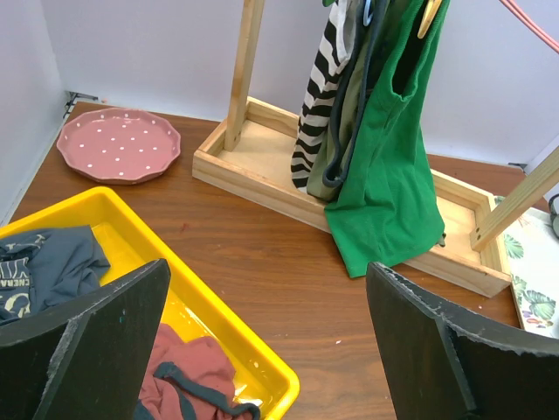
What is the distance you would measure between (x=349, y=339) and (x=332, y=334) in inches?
1.03

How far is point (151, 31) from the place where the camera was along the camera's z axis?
62.4 cm

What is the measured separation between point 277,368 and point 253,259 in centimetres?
18.9

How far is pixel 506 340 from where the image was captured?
0.066 metres

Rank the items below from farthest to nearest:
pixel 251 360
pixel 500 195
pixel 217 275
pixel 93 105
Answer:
pixel 500 195 > pixel 93 105 > pixel 217 275 > pixel 251 360

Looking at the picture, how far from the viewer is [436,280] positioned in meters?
0.584

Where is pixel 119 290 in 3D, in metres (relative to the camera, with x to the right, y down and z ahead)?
(-0.051, 0.024, 0.105)

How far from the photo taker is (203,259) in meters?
0.501

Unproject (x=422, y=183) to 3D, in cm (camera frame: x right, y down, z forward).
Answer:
(25.7, -5.5, 63.7)

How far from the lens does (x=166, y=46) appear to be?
64.6cm

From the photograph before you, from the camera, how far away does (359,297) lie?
524mm

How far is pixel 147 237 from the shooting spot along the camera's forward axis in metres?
0.435

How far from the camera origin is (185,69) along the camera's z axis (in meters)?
0.682

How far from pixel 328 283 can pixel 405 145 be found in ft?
0.844

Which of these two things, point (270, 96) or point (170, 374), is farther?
point (270, 96)

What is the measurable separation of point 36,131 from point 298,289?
0.513 metres

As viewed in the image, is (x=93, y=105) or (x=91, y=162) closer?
(x=91, y=162)
